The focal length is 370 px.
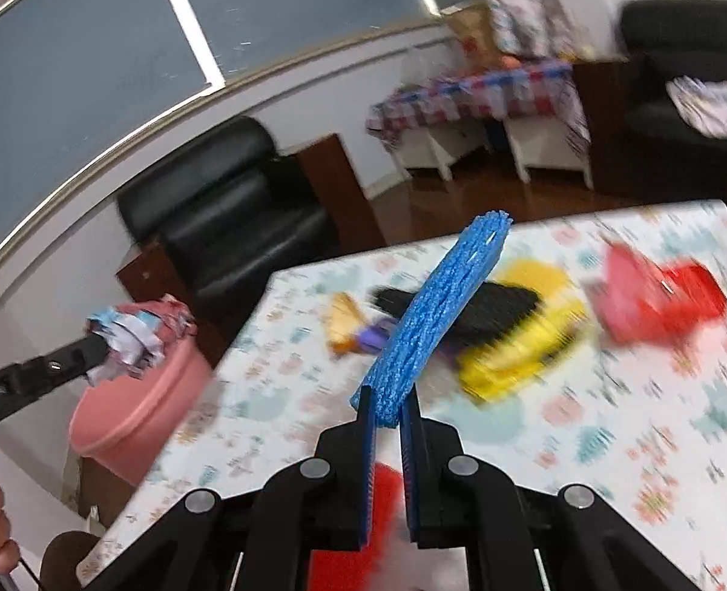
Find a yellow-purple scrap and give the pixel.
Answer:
(359, 328)

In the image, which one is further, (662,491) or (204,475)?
(204,475)

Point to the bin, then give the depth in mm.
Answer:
(140, 412), 300 mm

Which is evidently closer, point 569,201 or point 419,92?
point 569,201

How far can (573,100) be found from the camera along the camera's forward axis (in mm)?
1042

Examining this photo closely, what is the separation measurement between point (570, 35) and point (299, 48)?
140.6cm

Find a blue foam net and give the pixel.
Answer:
(440,310)

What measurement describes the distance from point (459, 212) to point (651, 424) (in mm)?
1540

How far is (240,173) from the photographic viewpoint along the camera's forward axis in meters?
1.57

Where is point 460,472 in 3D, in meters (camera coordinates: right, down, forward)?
(0.021, 0.039, 0.074)

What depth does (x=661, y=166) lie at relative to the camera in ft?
2.91

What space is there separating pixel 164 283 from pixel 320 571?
43.17 inches

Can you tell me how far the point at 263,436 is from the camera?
0.883 feet

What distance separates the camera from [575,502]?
0.06 m

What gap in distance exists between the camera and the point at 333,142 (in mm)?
1215

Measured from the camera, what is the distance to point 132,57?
1.27 m

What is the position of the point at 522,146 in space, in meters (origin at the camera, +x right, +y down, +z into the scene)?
(0.702, -0.674, 1.472)

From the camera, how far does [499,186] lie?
1649mm

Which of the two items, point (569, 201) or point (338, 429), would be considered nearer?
point (338, 429)

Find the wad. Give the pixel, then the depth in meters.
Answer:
(140, 335), 0.180 meters

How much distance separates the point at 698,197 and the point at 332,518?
1.36 m
